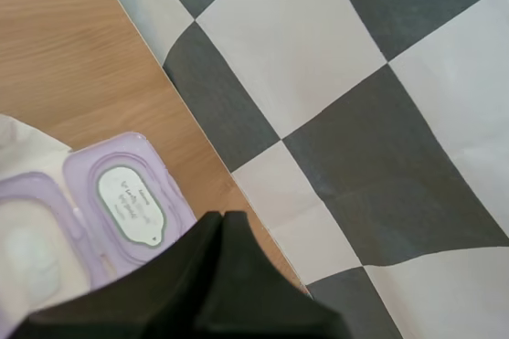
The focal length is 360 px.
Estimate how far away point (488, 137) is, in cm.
23.1
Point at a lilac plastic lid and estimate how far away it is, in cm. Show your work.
Pixel: (136, 211)
Edge pixels: (85, 222), (168, 172)
Span in the image = sqrt((168 - 85)^2 + (222 - 172)^2) = 97 px
True span: about 7.1 cm
Distance from the camera = focal length * true span / span in the image = 360 * 7.1 / 97 = 26.4 cm
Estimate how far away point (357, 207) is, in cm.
33.7
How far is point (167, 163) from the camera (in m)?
0.373
